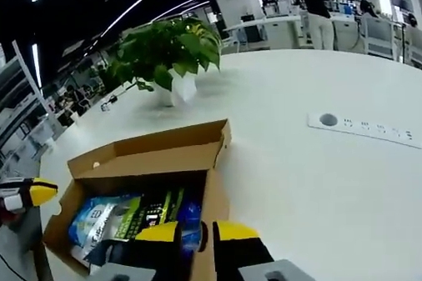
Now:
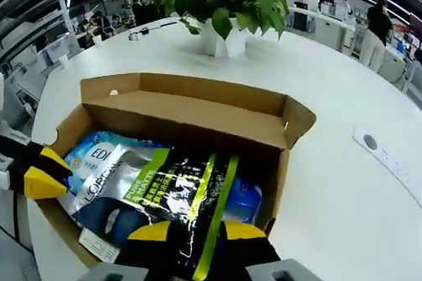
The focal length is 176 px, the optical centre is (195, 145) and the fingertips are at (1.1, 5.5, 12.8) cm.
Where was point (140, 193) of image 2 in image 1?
[124, 231]
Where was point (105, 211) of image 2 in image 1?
[104, 249]
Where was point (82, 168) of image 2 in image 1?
[86, 228]
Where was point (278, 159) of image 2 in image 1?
[205, 179]
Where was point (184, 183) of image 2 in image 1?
[151, 216]
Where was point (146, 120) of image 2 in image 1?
[122, 180]
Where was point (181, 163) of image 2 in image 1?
[149, 204]
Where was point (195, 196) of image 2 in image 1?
[159, 222]
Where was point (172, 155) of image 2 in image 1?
[142, 200]
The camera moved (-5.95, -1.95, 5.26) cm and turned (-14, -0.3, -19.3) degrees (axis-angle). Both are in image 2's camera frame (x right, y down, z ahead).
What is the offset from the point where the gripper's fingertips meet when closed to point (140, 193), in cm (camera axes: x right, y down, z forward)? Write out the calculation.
Same point in image 1: (124, 231)
Lens distortion: too large to triangulate
Estimated depth ≈ 15.3 cm
Right of the camera ≈ -5.1 cm
Down from the camera ≈ 4.4 cm
From the fingertips = (right, down, depth) − fingertips = (-5.1, 4.4, 15.3) − (1.1, 5.5, 12.8) = (-6.2, -1.1, 2.5) cm
Between the fingers? no
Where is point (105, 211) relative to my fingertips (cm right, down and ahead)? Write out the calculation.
Same point in image 1: (104, 249)
Lens distortion: too large to triangulate
Estimated depth ≈ 14.0 cm
Right of the camera ≈ -8.4 cm
Down from the camera ≈ 6.2 cm
From the fingertips = (right, down, depth) − fingertips = (-8.4, 6.2, 14.0) − (1.1, 5.5, 12.8) = (-9.5, 0.7, 1.2) cm
Between the fingers? no
